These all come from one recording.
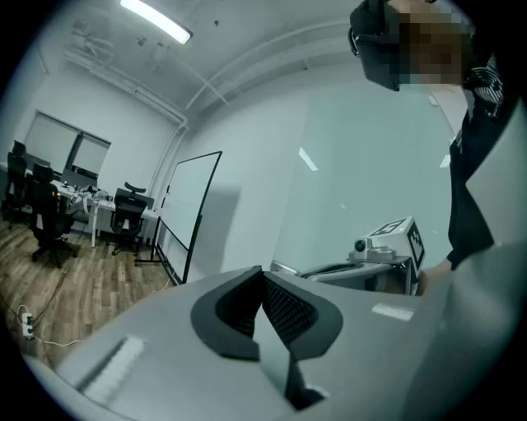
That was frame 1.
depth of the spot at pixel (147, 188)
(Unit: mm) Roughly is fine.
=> About 2004 mm.
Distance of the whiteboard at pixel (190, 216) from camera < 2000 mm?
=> Yep.
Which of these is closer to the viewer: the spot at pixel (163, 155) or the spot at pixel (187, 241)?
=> It looks like the spot at pixel (187, 241) is nearer.
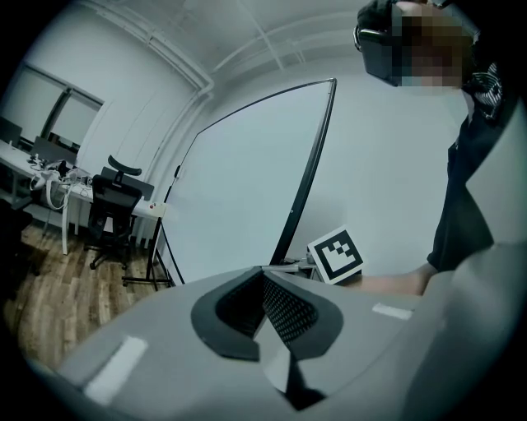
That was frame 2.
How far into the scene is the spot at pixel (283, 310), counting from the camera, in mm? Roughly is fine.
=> Somewhere near 74 mm.
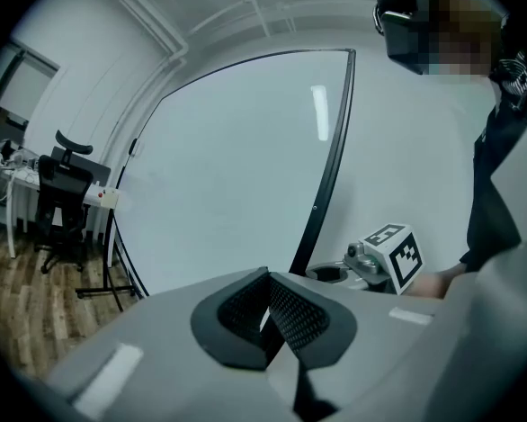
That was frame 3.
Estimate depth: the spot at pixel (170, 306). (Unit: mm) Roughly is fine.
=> The depth is 65 mm.
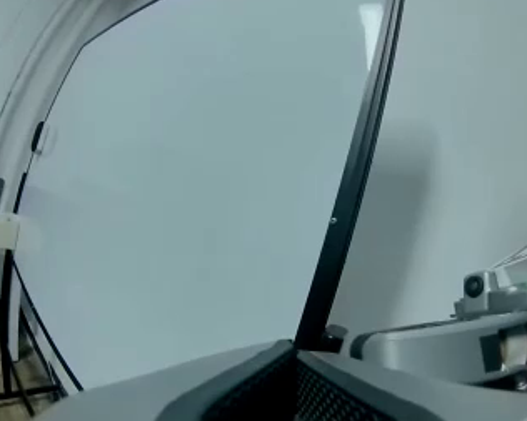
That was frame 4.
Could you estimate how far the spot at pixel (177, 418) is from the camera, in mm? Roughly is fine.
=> Maybe 55 mm.
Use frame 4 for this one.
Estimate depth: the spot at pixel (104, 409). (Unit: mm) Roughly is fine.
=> Around 55 mm.
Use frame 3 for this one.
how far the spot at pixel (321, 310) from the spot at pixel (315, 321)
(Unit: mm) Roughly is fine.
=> roughly 9 mm
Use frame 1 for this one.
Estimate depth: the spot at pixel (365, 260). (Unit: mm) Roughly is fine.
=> That's 146 mm.
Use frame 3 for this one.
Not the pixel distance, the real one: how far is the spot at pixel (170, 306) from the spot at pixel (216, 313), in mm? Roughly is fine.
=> Around 31 mm, point to point.
